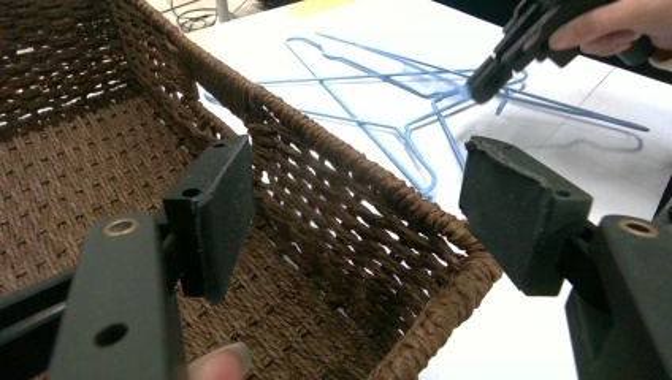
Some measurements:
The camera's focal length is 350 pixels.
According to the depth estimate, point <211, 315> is 0.21m from the camera.
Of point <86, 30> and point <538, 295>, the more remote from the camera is point <86, 30>.
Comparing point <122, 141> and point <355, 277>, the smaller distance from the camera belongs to point <355, 277>.
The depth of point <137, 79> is 0.35m.
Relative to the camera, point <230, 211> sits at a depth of 0.09m.
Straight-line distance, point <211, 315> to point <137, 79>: 0.26m.
